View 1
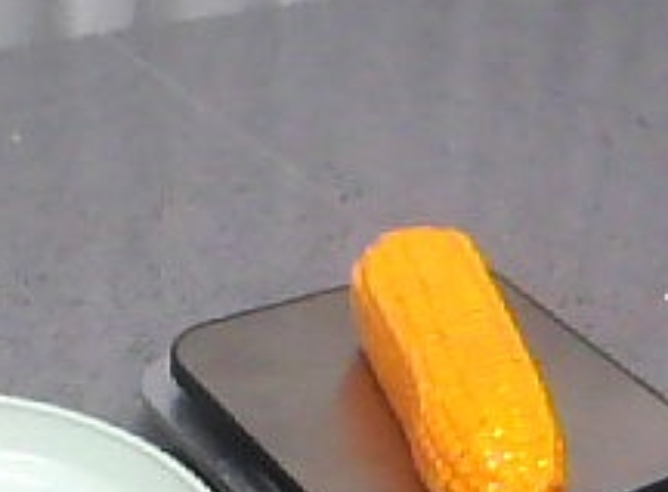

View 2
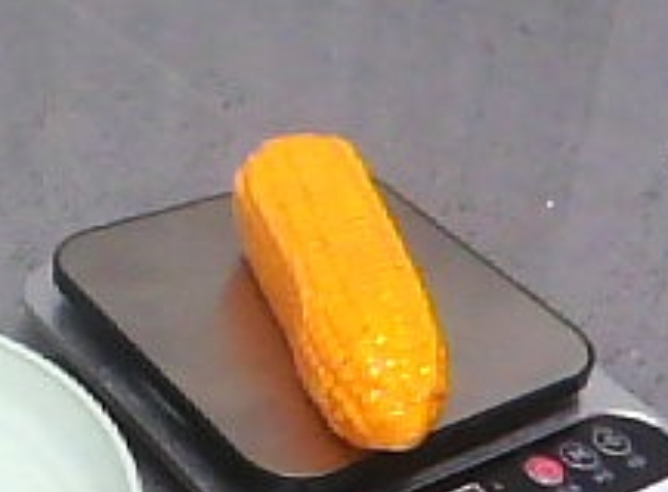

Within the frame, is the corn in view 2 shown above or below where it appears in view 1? above
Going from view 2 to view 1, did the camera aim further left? yes
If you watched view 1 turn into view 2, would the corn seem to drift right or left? left
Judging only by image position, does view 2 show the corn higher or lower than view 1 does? higher
